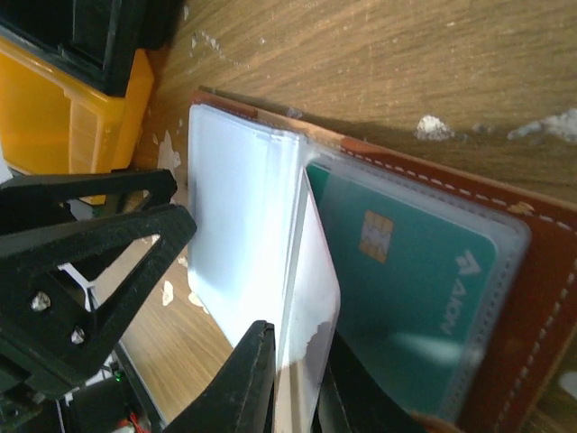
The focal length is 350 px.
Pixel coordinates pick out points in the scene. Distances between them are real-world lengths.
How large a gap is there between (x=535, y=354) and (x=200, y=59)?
0.160 meters

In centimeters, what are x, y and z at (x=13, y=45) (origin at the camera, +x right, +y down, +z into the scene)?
(-12.5, -7.8, 15.8)

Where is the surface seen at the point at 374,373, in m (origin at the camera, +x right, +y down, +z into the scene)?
(0.021, 0.039, 0.089)

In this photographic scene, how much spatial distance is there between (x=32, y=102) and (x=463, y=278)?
1.039ft

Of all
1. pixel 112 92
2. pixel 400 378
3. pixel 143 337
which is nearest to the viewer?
pixel 400 378

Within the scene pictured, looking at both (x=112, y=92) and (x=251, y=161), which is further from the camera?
(x=112, y=92)

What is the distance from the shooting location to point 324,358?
79 millimetres

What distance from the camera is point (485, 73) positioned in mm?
67

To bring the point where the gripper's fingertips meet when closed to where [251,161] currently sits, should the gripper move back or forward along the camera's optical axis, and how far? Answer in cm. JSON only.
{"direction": "forward", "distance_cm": 2.6}

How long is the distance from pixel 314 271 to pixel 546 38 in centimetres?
7.0

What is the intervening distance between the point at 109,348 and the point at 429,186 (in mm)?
143

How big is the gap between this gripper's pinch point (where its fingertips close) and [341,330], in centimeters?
1.4

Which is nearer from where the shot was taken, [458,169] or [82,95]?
[458,169]

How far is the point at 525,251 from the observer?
0.061 m

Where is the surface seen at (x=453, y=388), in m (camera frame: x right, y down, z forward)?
(0.035, 0.036, 0.074)

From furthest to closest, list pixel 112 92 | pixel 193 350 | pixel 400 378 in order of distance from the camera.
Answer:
1. pixel 193 350
2. pixel 112 92
3. pixel 400 378

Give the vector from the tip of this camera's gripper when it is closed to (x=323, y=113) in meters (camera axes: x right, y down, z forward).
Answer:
(0.009, -0.064, 0.007)

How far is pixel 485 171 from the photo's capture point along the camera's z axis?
70 mm

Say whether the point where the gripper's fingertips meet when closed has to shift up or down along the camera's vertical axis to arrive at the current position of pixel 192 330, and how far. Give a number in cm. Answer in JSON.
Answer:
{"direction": "down", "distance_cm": 4.1}

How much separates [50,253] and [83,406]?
0.370 meters

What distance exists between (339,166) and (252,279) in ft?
0.217

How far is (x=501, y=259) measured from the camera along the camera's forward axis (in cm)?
6.1

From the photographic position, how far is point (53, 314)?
0.133 meters

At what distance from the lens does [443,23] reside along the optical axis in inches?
2.81

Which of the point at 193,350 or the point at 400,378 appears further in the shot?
the point at 193,350

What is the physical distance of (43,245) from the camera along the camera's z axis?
0.123 metres

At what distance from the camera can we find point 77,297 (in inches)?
7.09
